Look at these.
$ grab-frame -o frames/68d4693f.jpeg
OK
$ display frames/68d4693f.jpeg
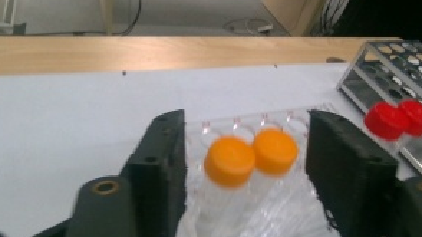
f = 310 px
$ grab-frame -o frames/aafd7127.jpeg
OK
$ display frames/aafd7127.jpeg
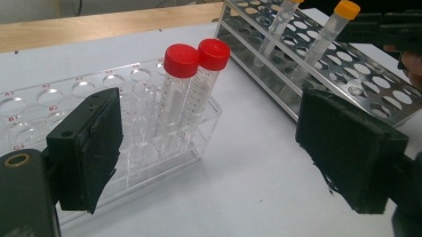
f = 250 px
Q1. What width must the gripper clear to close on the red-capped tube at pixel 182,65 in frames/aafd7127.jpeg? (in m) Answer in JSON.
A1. {"value_m": 0.020}

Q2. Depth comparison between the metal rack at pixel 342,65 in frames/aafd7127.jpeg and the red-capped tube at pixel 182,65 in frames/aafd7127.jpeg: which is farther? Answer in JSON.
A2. {"value": "metal rack"}

